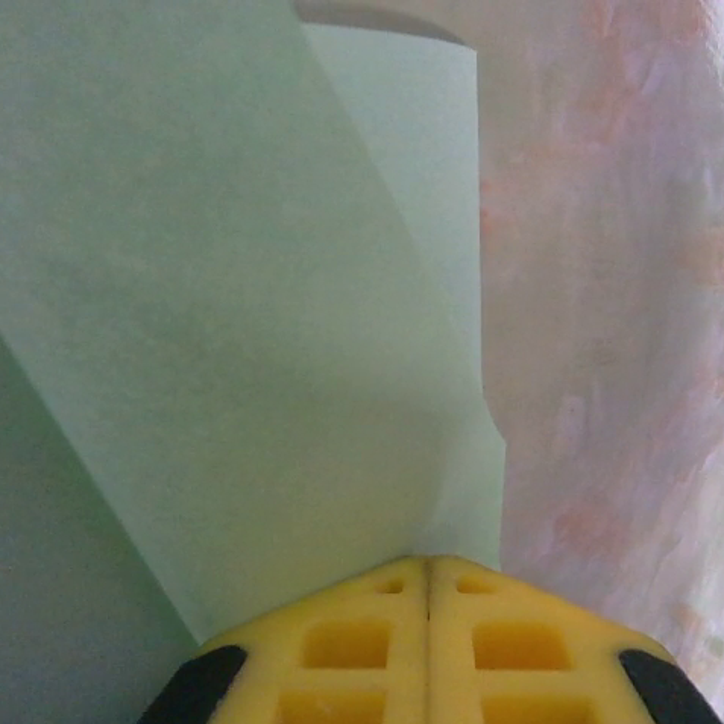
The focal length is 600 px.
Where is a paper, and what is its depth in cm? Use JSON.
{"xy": [170, 220], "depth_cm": 5.5}
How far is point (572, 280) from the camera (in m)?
0.119
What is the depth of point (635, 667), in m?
0.060
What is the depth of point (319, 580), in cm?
7.7
